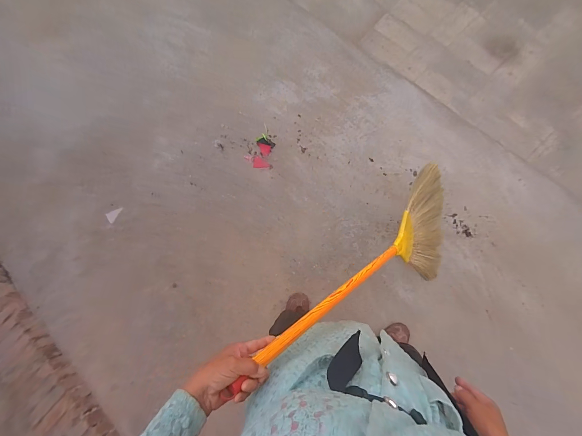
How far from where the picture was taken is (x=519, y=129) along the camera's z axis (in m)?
1.182

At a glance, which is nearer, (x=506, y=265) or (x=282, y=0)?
(x=506, y=265)

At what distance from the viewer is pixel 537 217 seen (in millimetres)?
1121

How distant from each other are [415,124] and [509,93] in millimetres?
402

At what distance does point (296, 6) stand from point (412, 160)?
0.906 meters

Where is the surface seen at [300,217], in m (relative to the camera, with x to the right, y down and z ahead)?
(0.041, -0.003, 1.231)

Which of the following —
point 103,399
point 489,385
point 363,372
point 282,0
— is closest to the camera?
point 363,372

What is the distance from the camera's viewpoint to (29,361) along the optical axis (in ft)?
3.727

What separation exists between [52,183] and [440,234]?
161.8 cm

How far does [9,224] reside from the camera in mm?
1180

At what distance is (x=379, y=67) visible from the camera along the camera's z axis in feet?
4.215

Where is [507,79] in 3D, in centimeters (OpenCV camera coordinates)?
(92.2, -58.8, 119.4)

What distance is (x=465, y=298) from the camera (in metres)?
1.117

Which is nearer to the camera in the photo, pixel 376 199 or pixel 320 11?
pixel 376 199

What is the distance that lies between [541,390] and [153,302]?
61.02 inches

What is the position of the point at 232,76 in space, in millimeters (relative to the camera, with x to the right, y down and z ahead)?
(-281, -677, 1345)

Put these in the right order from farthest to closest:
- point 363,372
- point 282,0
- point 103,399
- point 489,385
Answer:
point 282,0
point 103,399
point 489,385
point 363,372

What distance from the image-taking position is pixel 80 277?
1.228 m

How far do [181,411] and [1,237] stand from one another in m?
1.335

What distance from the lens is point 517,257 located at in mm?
1114

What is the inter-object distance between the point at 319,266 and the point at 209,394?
827 mm

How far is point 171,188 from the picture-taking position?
1.266 meters

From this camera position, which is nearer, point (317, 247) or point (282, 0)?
point (317, 247)
